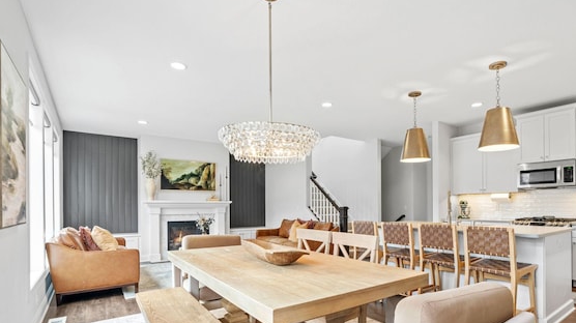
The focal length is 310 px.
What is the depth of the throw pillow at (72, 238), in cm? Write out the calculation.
Edge pixels: (56, 236), (85, 248)
Physical size ≈ 37.8 cm
Apparent size = √((85 − 56)² + (248 − 236)²) = 31 px
Distance from the camera = focal length × physical size ÷ apparent size = 310 × 37.8 ÷ 31 = 378.0 cm
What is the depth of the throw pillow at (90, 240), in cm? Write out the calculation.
Edge pixels: (81, 226), (93, 250)
Physical size ≈ 35.4 cm
Apparent size = √((93 − 81)² + (250 − 226)²) = 27 px
Distance from the camera = focal length × physical size ÷ apparent size = 310 × 35.4 ÷ 27 = 406.4 cm
